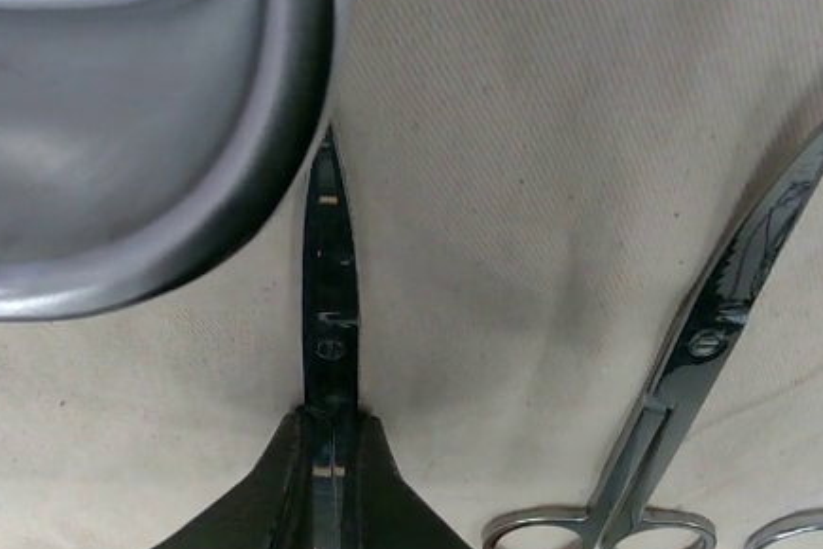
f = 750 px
> Which way to the scissor-handled instrument at 714,317 from the tool tip, left or right?
To bring the tool in line with the scissor-handled instrument at 714,317, nudge it right.
